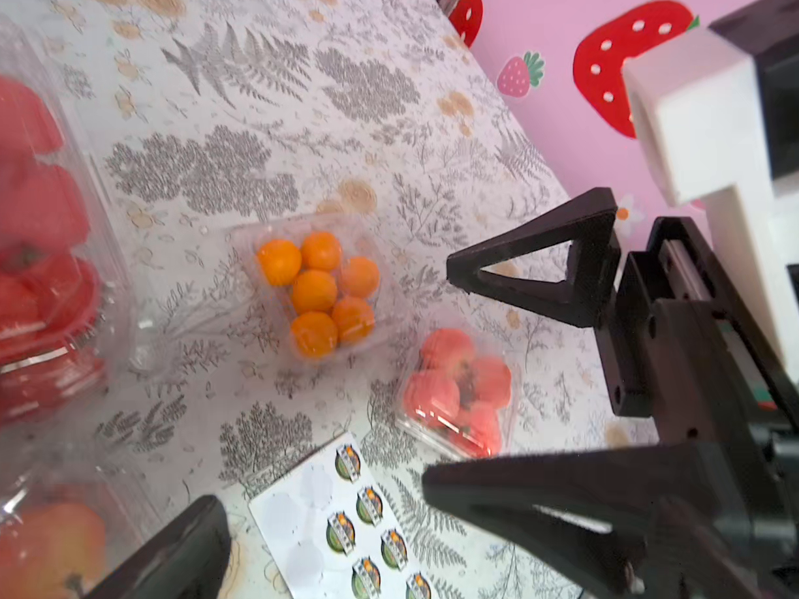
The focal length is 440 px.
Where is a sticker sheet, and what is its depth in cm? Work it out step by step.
Pixel: (340, 546)
Edge pixels: (287, 584), (400, 526)
Span in pixels = √((400 − 287)² + (584 − 526)²) = 127 px
Actual span ≈ 7.3 cm
Depth = focal length × actual span ÷ span in pixels = 440 × 7.3 ÷ 127 = 25.3 cm
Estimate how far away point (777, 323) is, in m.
0.120
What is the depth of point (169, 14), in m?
0.401
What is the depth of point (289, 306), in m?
0.322
